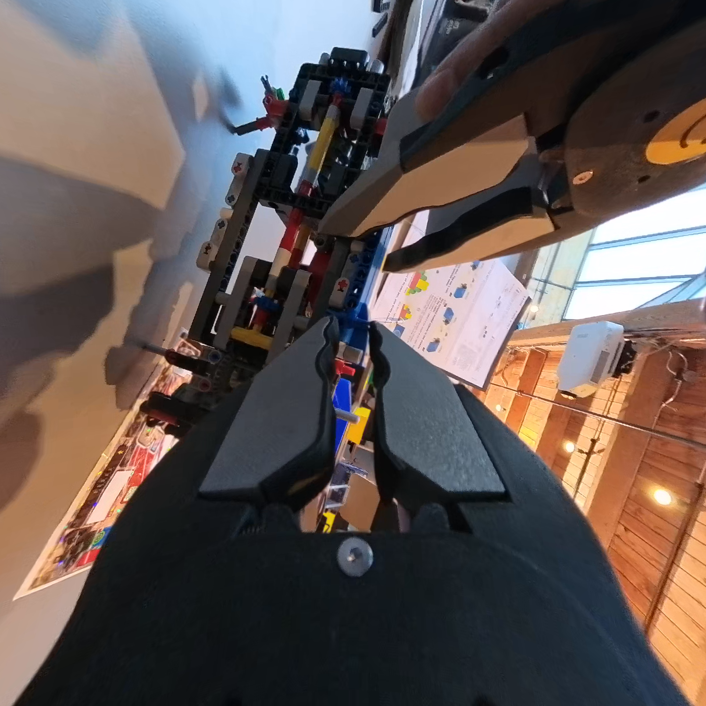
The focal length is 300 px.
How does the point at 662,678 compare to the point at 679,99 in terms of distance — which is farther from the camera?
the point at 679,99

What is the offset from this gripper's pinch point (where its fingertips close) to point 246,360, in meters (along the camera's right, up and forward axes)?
(-0.058, -0.018, 0.011)

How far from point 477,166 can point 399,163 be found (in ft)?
0.095

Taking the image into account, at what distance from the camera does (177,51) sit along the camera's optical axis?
13.9 centimetres

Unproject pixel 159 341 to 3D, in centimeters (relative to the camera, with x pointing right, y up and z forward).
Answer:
(-12.2, 0.7, 18.7)

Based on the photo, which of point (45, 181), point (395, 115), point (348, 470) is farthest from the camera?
point (348, 470)

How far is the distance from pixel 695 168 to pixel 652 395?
12.971ft

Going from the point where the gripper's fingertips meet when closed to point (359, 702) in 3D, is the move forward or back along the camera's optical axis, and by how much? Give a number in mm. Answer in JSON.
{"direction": "back", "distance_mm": 116}

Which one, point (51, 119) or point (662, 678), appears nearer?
point (662, 678)

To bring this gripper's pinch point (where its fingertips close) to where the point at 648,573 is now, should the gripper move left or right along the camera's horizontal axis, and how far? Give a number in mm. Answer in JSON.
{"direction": "right", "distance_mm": 2496}

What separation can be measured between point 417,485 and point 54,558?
222mm

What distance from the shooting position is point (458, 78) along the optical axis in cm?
11.0

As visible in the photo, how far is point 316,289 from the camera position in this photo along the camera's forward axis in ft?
0.536

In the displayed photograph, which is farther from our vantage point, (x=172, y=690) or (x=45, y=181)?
(x=45, y=181)

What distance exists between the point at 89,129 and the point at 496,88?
0.149 m

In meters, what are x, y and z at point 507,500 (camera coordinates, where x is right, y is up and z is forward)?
(0.033, -0.031, 0.063)

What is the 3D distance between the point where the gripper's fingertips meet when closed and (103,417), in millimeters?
148

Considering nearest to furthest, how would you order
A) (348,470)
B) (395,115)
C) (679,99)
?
(679,99)
(395,115)
(348,470)

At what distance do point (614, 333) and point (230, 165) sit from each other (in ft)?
11.700

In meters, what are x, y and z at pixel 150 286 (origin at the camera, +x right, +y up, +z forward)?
(-0.114, 0.037, 0.167)

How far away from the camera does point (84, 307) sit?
0.448 feet

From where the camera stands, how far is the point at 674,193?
0.120 meters

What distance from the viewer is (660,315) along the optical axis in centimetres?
256.2

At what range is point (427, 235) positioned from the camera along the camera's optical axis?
0.177 metres

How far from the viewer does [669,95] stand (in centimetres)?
8.4

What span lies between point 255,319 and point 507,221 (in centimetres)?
13.7

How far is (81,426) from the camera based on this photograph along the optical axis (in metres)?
0.154
